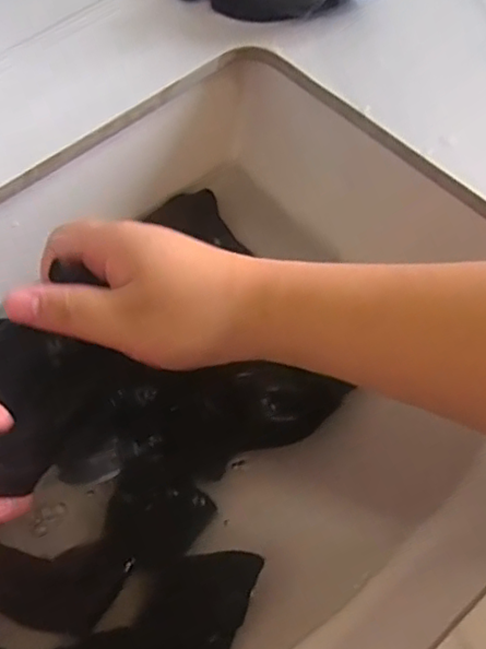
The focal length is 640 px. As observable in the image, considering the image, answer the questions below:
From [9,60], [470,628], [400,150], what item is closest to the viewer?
[470,628]

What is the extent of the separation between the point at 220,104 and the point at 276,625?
322 mm

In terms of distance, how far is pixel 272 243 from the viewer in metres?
0.450

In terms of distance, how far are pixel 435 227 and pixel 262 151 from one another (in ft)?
0.432

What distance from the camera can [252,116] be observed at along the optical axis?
42.9 cm

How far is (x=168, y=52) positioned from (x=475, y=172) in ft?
0.632

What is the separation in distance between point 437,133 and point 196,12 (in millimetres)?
170

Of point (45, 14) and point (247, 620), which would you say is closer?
point (247, 620)

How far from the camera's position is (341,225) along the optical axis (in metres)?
0.411

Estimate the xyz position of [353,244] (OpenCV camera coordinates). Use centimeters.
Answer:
(7.0, -5.0, 41.0)

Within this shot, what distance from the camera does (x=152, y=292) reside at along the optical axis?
0.287m

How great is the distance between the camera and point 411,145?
35.4cm

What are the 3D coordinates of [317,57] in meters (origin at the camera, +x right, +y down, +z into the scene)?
(0.044, -0.156, 0.388)

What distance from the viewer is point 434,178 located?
0.350 metres

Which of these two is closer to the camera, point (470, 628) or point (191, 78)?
point (470, 628)

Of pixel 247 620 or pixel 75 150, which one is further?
pixel 75 150

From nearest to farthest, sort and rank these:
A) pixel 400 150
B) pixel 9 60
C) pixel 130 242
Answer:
pixel 130 242 → pixel 400 150 → pixel 9 60

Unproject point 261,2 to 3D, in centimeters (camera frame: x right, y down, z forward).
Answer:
(1.1, -19.3, 40.0)

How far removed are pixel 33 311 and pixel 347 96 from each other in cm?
21.4

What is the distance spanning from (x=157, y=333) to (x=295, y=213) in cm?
17.8

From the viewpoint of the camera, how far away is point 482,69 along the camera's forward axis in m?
0.384

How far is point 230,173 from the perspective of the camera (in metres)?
0.451

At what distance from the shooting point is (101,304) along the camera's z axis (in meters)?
0.290
